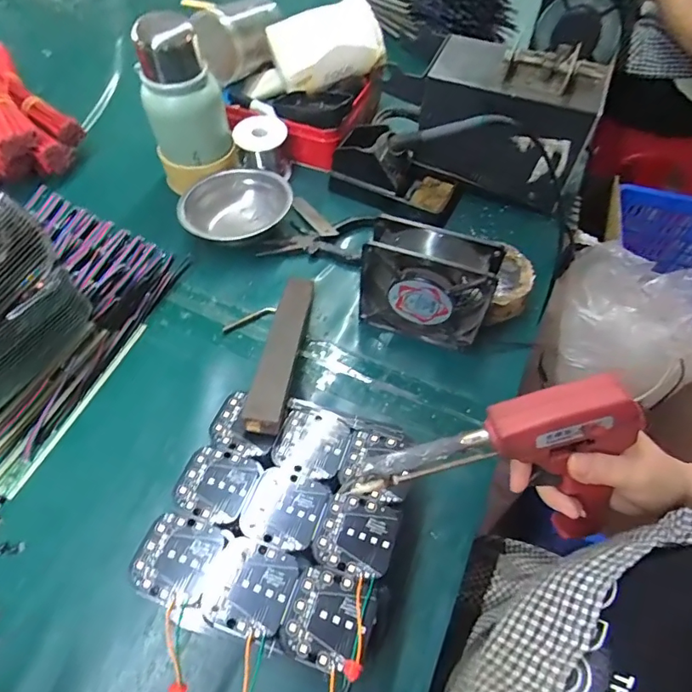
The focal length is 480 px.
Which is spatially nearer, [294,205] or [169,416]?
[169,416]

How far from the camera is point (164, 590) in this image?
1.016ft

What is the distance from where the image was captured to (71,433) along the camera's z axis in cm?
44.6

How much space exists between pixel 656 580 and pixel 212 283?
0.47m

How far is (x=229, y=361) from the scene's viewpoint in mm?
483

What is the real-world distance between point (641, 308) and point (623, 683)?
0.64 metres

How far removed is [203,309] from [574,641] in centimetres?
43.1

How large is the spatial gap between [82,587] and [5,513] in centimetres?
9.5

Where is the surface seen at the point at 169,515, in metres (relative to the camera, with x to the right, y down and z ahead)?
(-0.124, 0.119, 0.337)

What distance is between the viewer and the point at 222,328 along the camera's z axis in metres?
0.50

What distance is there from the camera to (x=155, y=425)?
0.46 m

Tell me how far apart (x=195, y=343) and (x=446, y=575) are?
321 millimetres

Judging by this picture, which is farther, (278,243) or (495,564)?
(278,243)

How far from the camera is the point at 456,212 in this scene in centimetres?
59.0

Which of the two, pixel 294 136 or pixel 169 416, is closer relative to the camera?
pixel 169 416

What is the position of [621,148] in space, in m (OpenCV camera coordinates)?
(0.736, -0.529, 1.284)

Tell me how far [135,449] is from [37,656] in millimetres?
165

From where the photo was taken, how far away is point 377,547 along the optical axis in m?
0.33

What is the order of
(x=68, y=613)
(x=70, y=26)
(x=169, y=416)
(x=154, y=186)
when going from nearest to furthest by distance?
(x=68, y=613)
(x=169, y=416)
(x=154, y=186)
(x=70, y=26)

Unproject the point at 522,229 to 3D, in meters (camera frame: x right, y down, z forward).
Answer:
(0.220, -0.145, 0.598)

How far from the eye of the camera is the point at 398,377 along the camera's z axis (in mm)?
480

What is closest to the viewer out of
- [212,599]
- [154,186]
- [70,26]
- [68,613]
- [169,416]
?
[212,599]

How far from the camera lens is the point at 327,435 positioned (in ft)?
1.25
